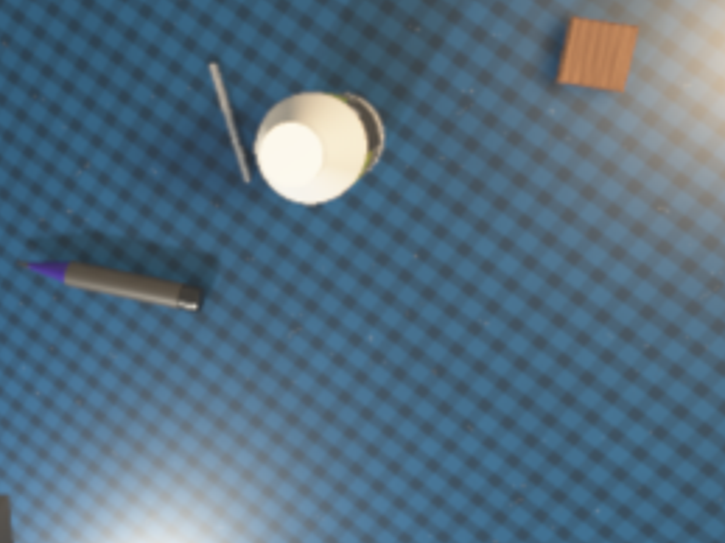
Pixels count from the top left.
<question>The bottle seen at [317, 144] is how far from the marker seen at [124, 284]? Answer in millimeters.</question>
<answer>224 mm</answer>
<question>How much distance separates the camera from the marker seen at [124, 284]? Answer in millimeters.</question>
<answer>522 mm</answer>
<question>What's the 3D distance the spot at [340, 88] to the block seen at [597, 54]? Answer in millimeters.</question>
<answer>154 mm</answer>
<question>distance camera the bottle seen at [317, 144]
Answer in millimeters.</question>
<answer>361 mm</answer>
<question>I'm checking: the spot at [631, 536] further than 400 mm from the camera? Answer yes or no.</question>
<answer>yes</answer>
